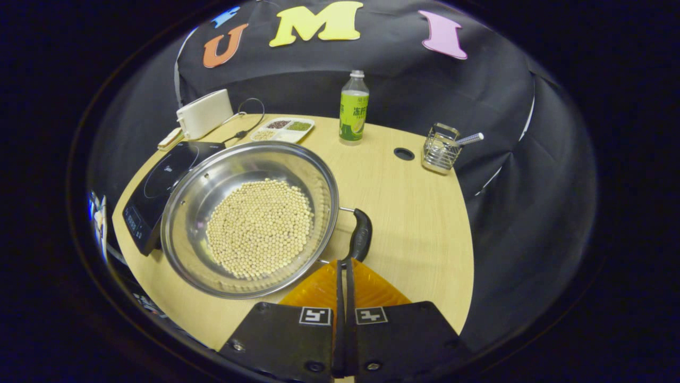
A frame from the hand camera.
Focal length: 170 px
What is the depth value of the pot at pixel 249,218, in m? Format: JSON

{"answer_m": 0.242}

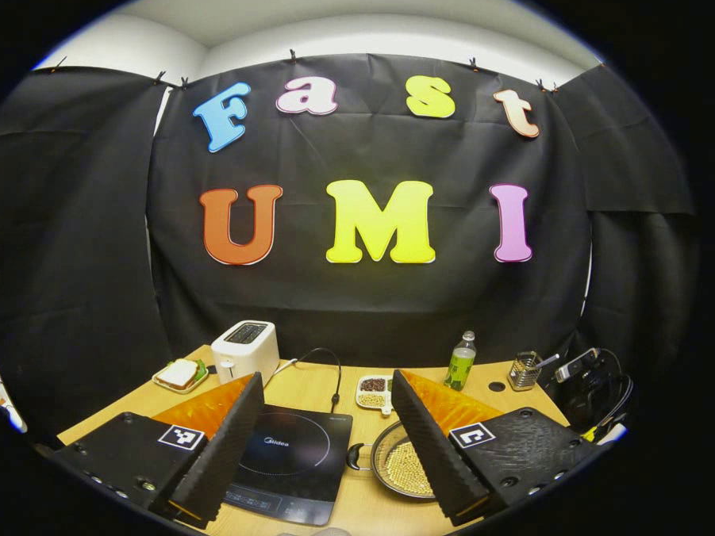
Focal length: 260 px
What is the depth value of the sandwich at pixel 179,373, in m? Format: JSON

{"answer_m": 0.511}

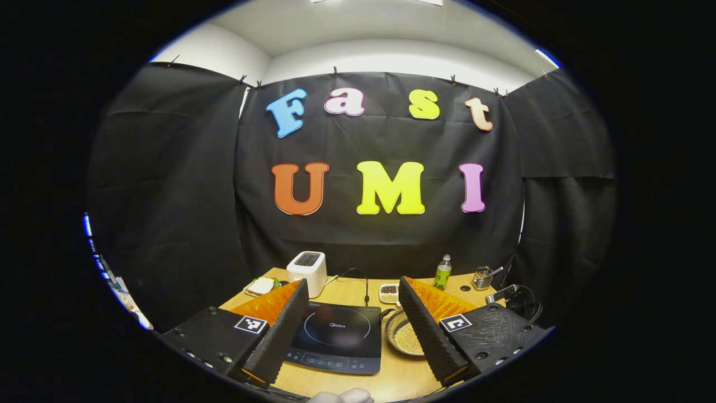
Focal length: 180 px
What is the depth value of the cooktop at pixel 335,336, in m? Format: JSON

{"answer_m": 0.375}

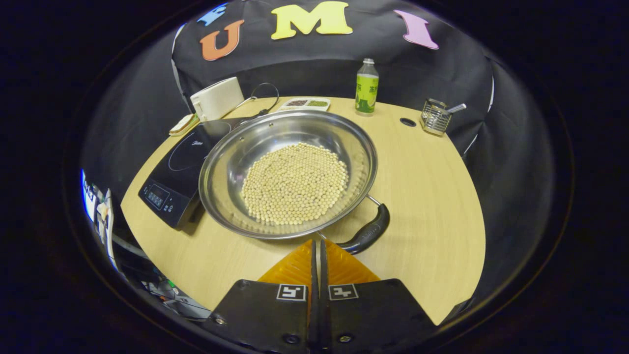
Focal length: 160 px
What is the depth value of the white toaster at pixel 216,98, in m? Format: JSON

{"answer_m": 0.440}

